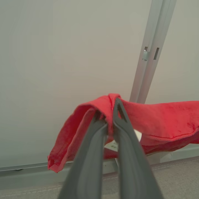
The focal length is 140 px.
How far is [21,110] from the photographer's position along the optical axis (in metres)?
0.313

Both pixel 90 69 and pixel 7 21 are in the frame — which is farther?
pixel 90 69

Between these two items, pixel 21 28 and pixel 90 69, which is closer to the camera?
pixel 21 28

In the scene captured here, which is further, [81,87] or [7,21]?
[81,87]

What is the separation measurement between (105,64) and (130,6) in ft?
0.422

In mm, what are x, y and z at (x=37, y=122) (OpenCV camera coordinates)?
(-155, 57, 344)

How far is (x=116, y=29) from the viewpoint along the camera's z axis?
281 millimetres

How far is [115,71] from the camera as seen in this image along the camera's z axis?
34.5cm

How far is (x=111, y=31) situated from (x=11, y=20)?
181 millimetres

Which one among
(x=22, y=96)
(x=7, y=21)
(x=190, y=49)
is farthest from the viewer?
(x=190, y=49)

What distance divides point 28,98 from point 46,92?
41 millimetres

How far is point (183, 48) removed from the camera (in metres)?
0.374

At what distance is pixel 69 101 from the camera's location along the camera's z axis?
0.344m

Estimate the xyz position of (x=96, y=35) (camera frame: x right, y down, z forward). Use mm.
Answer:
(-6, -134, 275)

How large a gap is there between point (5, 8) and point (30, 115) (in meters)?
0.219

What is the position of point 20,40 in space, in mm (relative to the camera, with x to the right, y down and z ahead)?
(-138, -103, 236)

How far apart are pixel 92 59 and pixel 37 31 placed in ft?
0.384

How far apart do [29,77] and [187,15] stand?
1.320ft

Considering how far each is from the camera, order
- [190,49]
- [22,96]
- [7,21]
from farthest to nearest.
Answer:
[190,49] > [22,96] > [7,21]

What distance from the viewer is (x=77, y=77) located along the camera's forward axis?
0.315 meters

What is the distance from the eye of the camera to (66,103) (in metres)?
0.346

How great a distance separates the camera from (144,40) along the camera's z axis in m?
0.322

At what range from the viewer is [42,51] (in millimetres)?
259
